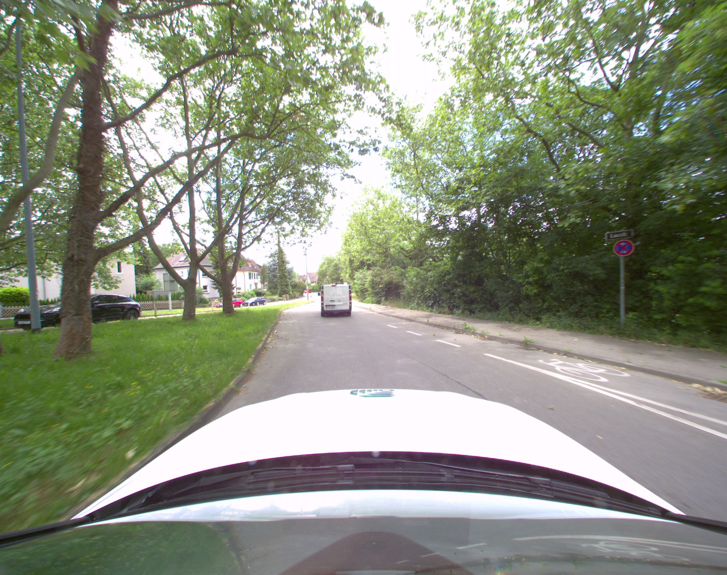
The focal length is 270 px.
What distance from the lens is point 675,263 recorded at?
5.99 metres

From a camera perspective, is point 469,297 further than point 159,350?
Yes

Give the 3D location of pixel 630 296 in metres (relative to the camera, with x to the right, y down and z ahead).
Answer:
(7.14, 0.30, 7.40)

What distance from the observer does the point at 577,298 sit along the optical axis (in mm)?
8786

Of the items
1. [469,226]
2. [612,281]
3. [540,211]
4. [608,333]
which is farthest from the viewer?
[469,226]

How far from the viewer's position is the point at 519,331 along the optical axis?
26.9ft

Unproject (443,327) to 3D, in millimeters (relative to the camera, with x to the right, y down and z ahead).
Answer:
(2872, 1577, 10439)

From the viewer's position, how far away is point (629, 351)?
5.63m

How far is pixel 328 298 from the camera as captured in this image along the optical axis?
15.7m

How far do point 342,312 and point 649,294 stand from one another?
12.5m

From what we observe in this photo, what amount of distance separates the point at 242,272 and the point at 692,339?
69.1 metres

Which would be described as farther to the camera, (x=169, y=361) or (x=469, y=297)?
(x=469, y=297)

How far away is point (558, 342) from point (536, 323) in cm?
274

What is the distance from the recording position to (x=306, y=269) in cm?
4493

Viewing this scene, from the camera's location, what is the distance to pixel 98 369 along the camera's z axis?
449 centimetres

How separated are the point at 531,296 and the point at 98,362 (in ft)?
43.3

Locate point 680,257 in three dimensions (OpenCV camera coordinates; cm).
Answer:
(673, -60, 587)

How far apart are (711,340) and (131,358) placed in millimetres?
12280

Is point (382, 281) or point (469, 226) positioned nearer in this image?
point (469, 226)

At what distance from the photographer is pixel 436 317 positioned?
12676mm

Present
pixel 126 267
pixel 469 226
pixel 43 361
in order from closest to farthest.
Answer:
pixel 43 361, pixel 469 226, pixel 126 267

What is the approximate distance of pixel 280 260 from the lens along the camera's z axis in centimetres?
6715

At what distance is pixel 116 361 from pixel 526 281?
464 inches
